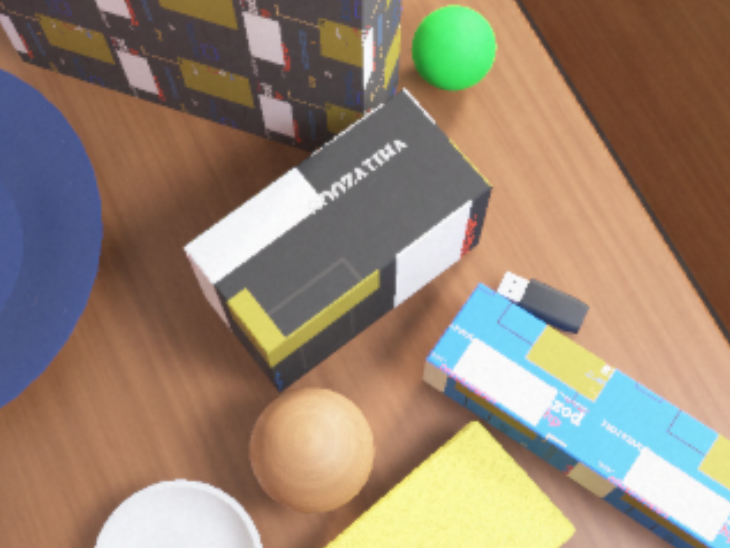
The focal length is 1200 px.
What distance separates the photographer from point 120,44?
58.0 centimetres

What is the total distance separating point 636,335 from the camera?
0.593m

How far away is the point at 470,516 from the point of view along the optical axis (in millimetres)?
540

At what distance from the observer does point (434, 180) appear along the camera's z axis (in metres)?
0.537

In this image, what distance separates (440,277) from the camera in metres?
0.603

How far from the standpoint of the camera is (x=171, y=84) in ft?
1.977

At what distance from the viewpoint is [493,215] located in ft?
2.011

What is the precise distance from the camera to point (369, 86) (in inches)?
21.58
